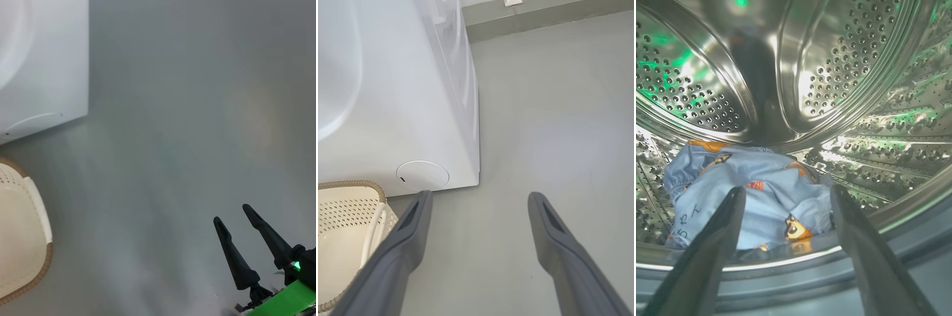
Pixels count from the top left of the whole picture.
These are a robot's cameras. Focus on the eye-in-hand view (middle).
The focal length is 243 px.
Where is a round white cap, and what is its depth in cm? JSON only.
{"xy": [422, 174], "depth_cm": 48.3}
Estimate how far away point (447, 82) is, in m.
0.348
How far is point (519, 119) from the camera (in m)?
0.646
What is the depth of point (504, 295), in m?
0.381
